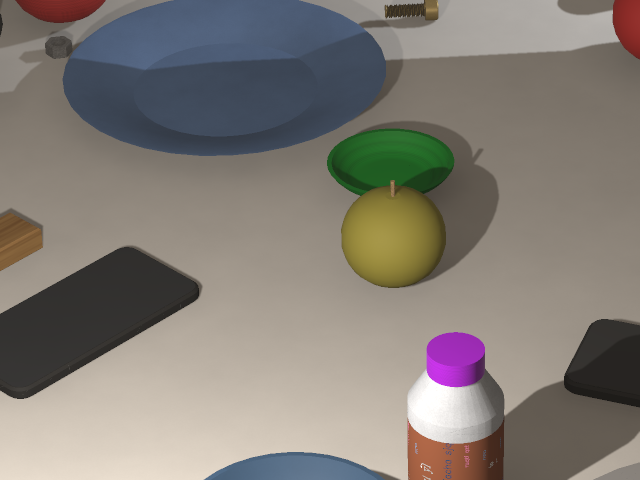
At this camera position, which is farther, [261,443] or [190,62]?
[190,62]

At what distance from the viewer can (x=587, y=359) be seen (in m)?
1.503

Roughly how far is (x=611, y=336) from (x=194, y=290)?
0.815 feet

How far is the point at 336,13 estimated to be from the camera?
6.007ft

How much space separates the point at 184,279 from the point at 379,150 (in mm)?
187

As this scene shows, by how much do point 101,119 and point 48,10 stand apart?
14.4 centimetres

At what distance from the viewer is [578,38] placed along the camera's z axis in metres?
1.829

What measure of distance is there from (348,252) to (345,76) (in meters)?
0.238

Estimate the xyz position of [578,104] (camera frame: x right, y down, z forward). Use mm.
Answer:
(171, -90, 1755)

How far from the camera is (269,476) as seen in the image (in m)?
1.401

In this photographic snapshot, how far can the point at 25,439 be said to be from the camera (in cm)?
146.9

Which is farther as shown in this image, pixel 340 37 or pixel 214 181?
pixel 340 37

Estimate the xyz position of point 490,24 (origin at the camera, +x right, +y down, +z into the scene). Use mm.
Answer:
(119, -150, 1848)

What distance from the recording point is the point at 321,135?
169.6 cm

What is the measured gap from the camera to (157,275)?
1.585m

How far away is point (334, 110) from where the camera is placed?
1.732 meters

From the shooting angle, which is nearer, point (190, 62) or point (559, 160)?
point (559, 160)
